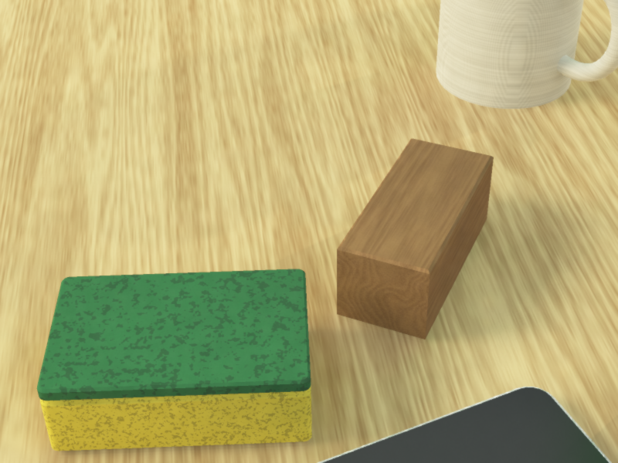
### Need the farther of the point at <174, 382> and the block at <413, 238> from the camera.
The block at <413, 238>.

### Need the farther of the point at <380, 459> and the point at <611, 136> from the camera.
The point at <611, 136>.

### Judge whether the point at <233, 362> lies more than 75 cm away from the camera.
Nope.

### How far is the sponge at <178, 360> from me, looking through this camera in centimetres? A rough figure will do.
38 cm.

### Distance from camera to the point at <382, 304>: does it exceed 80 cm?
Nope.

